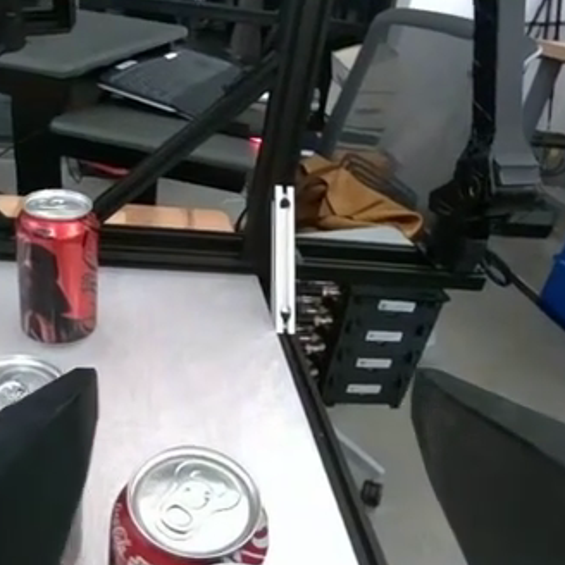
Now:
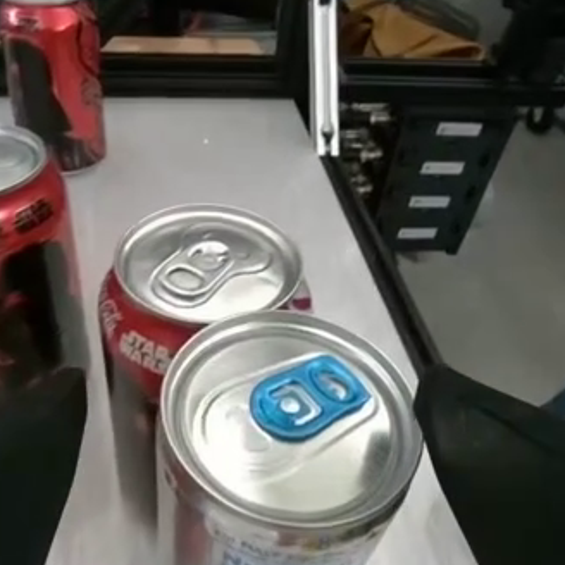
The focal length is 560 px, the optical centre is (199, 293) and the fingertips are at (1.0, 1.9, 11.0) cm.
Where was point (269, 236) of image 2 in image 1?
[239, 475]
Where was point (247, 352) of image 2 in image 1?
out of view
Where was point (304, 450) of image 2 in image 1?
out of view
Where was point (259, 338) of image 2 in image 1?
out of view
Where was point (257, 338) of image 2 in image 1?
out of view
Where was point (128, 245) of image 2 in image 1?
[137, 478]
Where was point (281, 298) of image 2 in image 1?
[246, 535]
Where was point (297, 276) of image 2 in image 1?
[258, 510]
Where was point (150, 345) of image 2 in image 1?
out of view
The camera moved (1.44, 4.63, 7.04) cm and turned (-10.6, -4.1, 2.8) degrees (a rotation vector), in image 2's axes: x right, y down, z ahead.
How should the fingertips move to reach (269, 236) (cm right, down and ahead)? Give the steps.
In image 1: (239, 475)
Lens distortion: small
Without the rotation = (239, 475) rotated by (10.6, 4.1, -2.8) degrees = (283, 364)
Disparity in y = 364 − 236 = 128 px
Pixels from centre = 364 − 293 = 71 px
Depth = (focal length × move down − pixels from centre × move ahead) / disparity = (560 × 4.63 − 71 × 7.04) / 128 = (2592.8 − 499.84) / 128 = 2092.96 / 128 = 16.4 cm
Right of the camera = (x − centre x) × depth / focal length = (269 − 199) × 16.4 / 560 = 2.0 cm
Down from the camera = (y − centre y) × depth / focal length = (236 − 293) × 16.4 / 560 = -1.7 cm
From the fingertips = (right, down, depth) − fingertips = (2.0, -1.7, 16.4) − (1.0, 1.9, 11.0) = (1.0, -3.6, 5.4) cm
Would the fingertips close on that exact spot? no
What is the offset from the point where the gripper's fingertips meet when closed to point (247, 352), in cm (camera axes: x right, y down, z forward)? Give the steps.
In image 1: out of view, so can't triangulate
Estimated depth ≈ 11.3 cm
Right of the camera = (x − centre x) × depth / focal length = (247 − 199) × 11.3 / 560 = 1.0 cm
Down from the camera = (y − centre y) × depth / focal length = (352 − 293) × 11.3 / 560 = 1.2 cm
From the fingertips = (right, down, depth) − fingertips = (1.0, 1.2, 11.3) − (1.0, 1.9, 11.0) = (0.0, -0.7, 0.3) cm
Would the fingertips close on that exact spot? maybe
